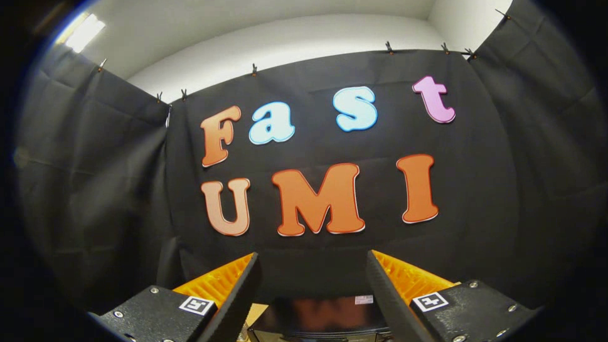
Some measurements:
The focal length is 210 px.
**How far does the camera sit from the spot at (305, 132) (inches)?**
Approx. 31.7 inches.

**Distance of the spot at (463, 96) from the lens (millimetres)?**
Approx. 682 millimetres.

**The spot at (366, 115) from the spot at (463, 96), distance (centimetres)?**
Approx. 52.4 centimetres.

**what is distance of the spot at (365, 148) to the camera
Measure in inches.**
Approx. 29.0 inches.

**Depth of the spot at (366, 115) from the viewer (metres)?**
Approx. 0.764 metres.

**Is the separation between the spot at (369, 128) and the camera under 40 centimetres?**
Nope.

